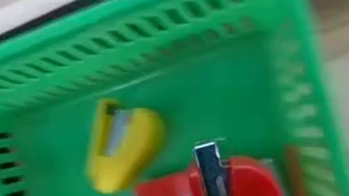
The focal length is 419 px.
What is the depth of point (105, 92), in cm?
19.0
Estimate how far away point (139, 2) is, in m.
0.127
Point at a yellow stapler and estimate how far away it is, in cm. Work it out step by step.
Pixel: (125, 147)
Opposite edges: (115, 192), (133, 109)
Size in the image = sqrt((133 - 115)**2 + (192 - 109)**2) = 85 px
Physical size ~ 3.5 cm
Distance = focal length * physical size / size in the image = 419 * 3.5 / 85 = 17.3 cm
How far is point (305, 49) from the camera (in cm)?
11.6
